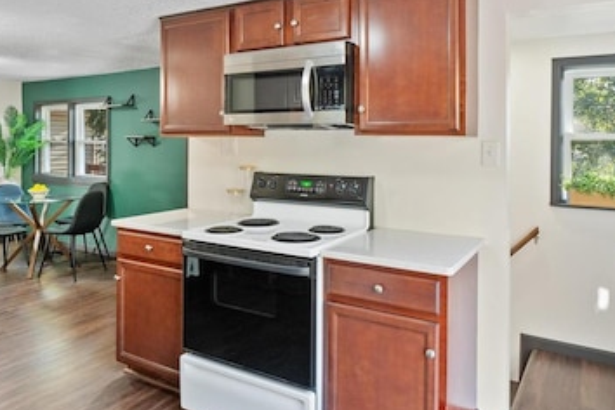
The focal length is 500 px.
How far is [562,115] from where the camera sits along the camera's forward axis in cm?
330

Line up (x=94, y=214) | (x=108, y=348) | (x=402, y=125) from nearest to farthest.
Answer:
1. (x=402, y=125)
2. (x=108, y=348)
3. (x=94, y=214)

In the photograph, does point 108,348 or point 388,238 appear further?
point 108,348

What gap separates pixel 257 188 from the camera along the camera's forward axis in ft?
9.71

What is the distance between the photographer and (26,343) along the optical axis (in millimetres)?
3406

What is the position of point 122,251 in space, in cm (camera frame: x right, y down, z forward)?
(-104, 25, 285)

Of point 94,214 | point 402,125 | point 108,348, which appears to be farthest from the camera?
point 94,214

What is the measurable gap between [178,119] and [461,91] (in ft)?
5.59

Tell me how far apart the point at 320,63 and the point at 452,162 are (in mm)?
812

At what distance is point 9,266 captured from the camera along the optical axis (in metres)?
5.46

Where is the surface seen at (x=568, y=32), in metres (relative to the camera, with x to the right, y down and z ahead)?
(1.63, -1.08, 3.03)

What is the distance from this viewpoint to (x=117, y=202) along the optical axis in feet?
18.4

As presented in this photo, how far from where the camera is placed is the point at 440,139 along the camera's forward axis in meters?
2.47

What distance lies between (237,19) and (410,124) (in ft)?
3.88

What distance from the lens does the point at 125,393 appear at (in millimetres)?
2773

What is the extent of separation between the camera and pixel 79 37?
3630 millimetres

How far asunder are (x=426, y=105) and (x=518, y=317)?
6.65 feet

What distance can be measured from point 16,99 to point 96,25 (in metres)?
3.99

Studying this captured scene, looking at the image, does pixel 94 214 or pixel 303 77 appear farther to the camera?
pixel 94 214

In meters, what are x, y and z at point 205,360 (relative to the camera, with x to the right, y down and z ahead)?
(-0.49, 0.74, 2.49)

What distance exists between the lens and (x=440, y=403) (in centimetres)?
197

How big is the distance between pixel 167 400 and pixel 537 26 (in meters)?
2.96

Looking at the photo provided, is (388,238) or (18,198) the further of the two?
(18,198)
